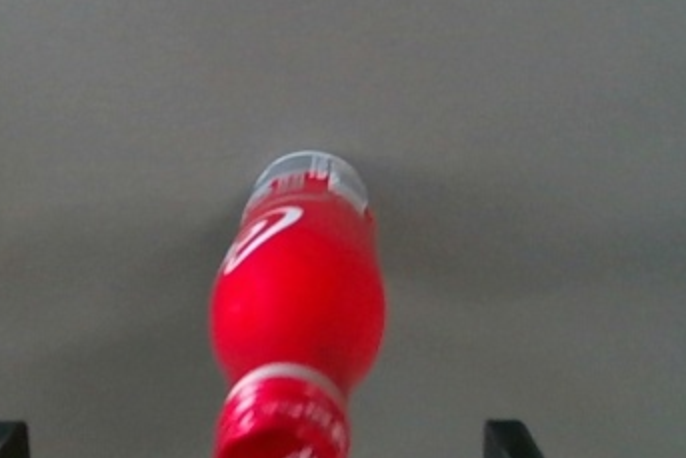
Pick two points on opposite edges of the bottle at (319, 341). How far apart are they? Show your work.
Actual size ≈ 4.4 cm
Edge pixels: (213, 341), (379, 341)
Size in the image = 379 − 213 = 166 px
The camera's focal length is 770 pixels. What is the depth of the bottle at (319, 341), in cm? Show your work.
Distance from the camera = focal length × actual size / size in the image = 770 × 4.4 / 166 = 20.4 cm
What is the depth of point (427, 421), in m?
0.341
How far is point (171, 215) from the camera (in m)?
0.322
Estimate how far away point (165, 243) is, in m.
0.325
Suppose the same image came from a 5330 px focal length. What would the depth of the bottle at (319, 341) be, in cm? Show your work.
Distance from the camera = focal length × actual size / size in the image = 5330 × 4.4 / 166 = 141.3 cm
